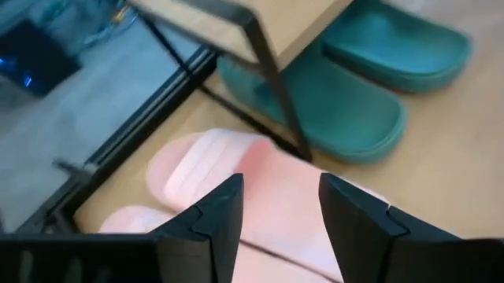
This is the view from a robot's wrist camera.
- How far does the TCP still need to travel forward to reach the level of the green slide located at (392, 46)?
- 19.7 centimeters
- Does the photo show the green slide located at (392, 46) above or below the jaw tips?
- Above
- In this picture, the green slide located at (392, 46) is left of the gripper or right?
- Right
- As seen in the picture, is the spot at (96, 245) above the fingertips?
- No
